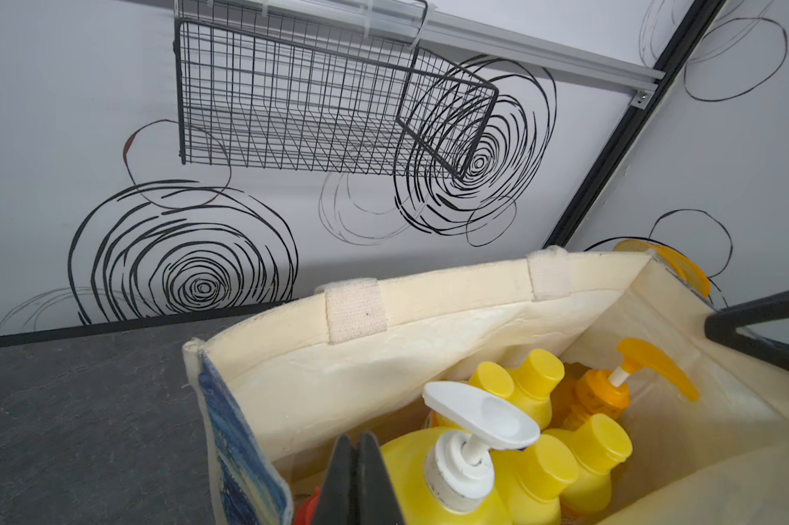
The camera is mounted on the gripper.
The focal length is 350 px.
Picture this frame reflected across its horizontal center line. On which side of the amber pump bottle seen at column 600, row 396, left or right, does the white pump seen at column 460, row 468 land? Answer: left
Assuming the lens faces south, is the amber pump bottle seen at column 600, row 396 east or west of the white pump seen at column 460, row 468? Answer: west
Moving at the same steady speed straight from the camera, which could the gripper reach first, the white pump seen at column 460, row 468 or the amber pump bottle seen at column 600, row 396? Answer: the white pump
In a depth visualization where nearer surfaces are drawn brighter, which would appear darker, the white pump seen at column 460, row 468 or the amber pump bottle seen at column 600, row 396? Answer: the amber pump bottle
